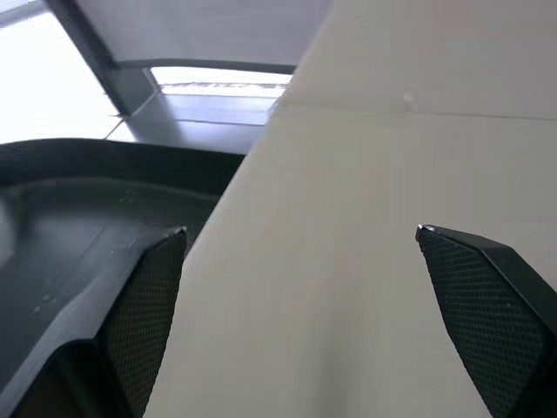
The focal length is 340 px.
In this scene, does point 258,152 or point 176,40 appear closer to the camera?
point 258,152

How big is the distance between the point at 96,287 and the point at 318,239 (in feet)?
0.547

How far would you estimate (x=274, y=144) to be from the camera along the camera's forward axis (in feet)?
0.977

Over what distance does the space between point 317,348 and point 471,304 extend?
106 millimetres

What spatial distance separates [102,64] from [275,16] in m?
0.570

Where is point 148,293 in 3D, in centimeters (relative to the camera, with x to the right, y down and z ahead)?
(-2.7, 1.8, 7.3)

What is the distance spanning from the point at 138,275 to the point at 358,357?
0.120 meters

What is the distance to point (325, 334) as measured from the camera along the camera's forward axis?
172 mm

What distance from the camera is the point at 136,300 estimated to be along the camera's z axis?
68 millimetres

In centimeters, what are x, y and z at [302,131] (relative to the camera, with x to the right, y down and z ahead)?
(2.3, -6.8, 30.1)

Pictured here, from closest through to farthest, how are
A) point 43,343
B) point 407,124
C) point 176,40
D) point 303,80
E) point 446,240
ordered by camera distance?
point 43,343 < point 446,240 < point 407,124 < point 303,80 < point 176,40

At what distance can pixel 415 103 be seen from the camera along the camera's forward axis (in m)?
0.292

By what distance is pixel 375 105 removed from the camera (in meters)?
0.302

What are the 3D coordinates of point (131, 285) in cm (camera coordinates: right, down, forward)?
(-2.8, 1.5, 6.7)

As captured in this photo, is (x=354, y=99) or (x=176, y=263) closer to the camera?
(x=176, y=263)

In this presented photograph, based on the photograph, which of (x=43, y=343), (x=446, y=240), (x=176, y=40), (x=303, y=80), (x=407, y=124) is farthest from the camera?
(x=176, y=40)

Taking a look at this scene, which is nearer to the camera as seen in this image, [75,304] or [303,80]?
[75,304]

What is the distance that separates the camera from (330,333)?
0.171 m

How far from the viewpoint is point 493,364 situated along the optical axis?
0.228 ft

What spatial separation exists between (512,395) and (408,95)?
283mm

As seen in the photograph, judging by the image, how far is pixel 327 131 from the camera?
294 mm

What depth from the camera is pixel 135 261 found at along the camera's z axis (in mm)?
71
